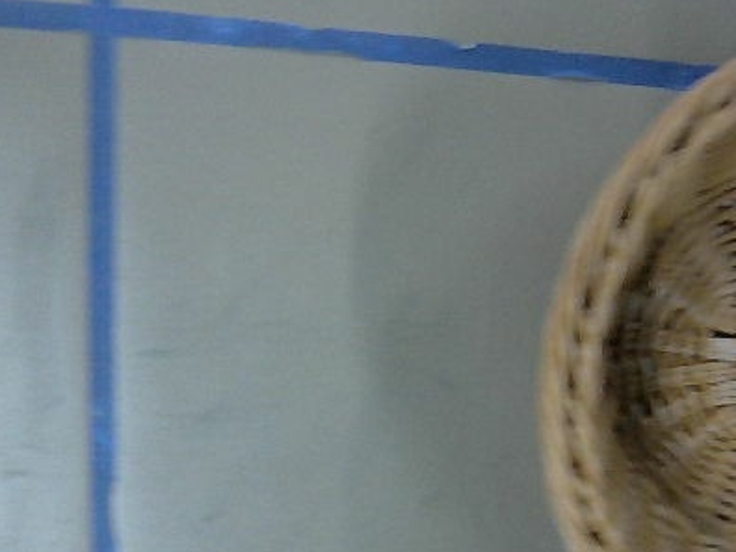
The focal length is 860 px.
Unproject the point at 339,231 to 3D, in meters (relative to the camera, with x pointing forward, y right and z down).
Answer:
(0.324, -0.010, -0.016)

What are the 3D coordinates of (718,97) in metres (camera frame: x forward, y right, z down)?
(0.256, 0.105, -0.054)

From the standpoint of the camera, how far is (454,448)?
1.092 ft

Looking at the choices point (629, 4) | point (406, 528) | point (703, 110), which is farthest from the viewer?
point (406, 528)

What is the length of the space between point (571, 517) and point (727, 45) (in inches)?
7.23

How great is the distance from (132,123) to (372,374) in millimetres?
125

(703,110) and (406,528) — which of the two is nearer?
(703,110)

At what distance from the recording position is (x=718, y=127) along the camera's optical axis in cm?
25.5

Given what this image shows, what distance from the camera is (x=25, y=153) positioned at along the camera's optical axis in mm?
322

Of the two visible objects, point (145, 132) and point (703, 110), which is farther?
point (145, 132)

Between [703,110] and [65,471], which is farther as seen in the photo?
[65,471]

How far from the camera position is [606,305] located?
0.844 feet

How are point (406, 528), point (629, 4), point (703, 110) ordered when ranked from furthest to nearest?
point (406, 528) > point (629, 4) > point (703, 110)

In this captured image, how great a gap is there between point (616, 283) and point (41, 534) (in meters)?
0.24

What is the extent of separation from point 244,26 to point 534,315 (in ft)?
0.49

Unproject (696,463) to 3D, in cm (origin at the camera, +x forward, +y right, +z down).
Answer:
(32.3, 12.7, 7.3)

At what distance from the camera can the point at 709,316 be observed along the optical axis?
1.044 feet

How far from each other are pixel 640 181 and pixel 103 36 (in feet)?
0.63

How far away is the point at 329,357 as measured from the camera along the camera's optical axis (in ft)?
1.08

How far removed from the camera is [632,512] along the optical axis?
1.005 ft

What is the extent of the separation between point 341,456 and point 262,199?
10.2 cm

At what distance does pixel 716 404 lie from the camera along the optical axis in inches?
12.61

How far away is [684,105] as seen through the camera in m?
0.26
